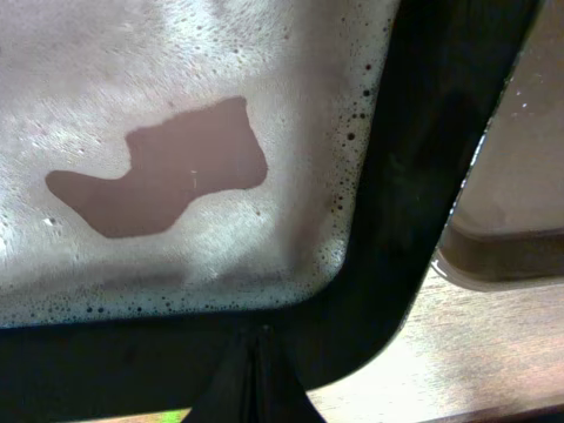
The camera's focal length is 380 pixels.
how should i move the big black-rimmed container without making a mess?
keep it level and go slowly
What is the distance between the camera and the black tub at (421, 176)?
9.5 centimeters.
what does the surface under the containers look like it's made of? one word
wood
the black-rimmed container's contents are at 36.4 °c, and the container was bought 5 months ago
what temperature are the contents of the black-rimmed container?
36.4 °c
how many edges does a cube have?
twelve edges
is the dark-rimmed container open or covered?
open, no lid on
does pixel (232, 76) exceed 4.9 centimeters in distance from the camera
Yes.
